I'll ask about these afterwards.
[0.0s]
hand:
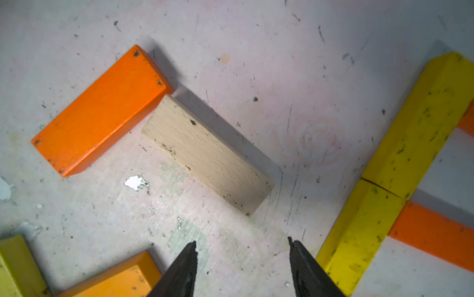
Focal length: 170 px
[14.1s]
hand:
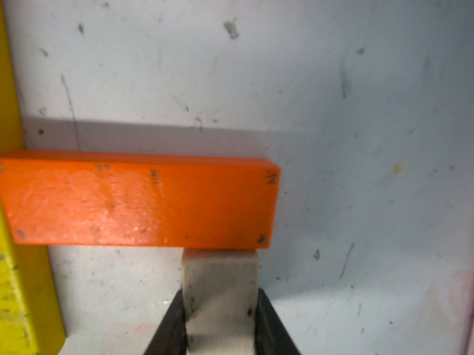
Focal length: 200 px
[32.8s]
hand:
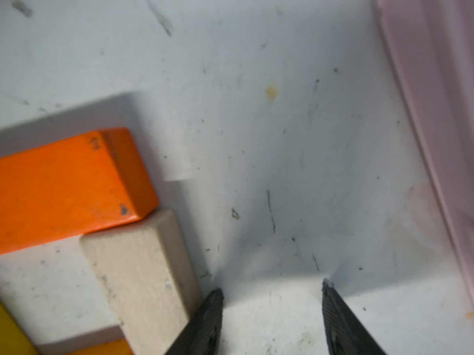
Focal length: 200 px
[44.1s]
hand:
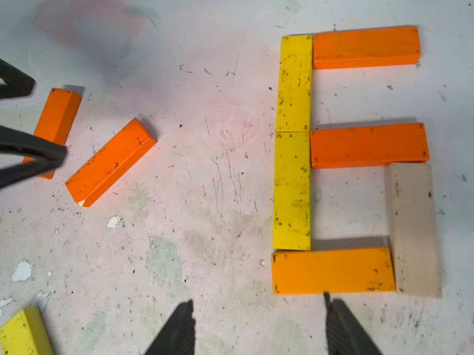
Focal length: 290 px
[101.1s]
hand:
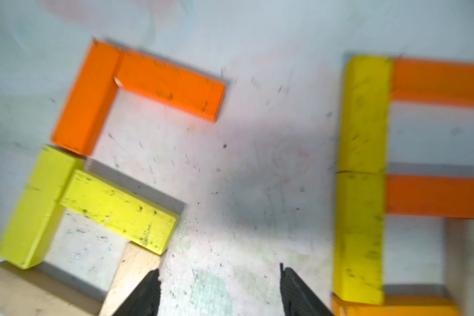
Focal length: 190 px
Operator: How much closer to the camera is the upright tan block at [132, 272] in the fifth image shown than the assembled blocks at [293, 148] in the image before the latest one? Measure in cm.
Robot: 10.1 centimetres
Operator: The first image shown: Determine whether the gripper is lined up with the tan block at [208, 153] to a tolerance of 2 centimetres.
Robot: no
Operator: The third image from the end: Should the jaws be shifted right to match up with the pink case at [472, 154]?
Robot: yes
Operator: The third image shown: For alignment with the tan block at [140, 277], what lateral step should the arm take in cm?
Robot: 4.9 centimetres to the left
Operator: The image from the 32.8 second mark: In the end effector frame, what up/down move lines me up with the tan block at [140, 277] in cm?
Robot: 2.3 centimetres up
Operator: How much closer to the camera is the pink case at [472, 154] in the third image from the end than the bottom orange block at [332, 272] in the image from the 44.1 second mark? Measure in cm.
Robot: 15.8 centimetres
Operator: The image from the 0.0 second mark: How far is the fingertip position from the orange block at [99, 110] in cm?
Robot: 11.7 centimetres
